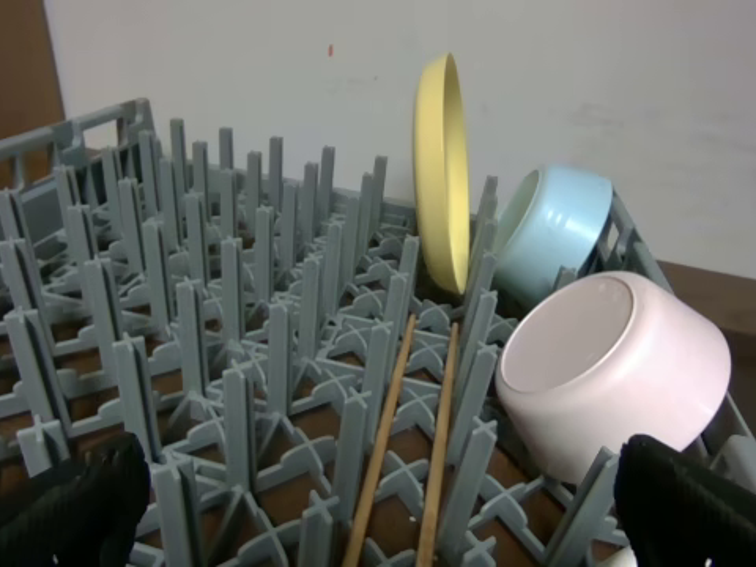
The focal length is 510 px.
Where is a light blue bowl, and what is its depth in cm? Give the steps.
Pixel: (552, 222)
Edge pixels: (508, 294), (583, 172)
Size in the image = √((583 - 508)² + (294 - 172)²) = 143 px
Actual size ≈ 10.4 cm
Depth = focal length × actual size / size in the image = 510 × 10.4 / 143 = 37.1 cm
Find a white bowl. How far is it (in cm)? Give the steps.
Pixel: (615, 367)
Edge pixels: (515, 426), (709, 322)
Size in the image = √((709 - 515)² + (426 - 322)²) = 220 px
Actual size ≈ 10.6 cm
Depth = focal length × actual size / size in the image = 510 × 10.6 / 220 = 24.6 cm
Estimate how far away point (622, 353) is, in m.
0.23
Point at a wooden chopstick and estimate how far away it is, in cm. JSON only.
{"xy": [366, 498], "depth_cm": 25.0}
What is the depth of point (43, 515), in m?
0.07
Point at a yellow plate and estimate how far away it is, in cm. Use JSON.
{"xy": [440, 133], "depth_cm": 32.0}
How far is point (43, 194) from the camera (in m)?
0.42
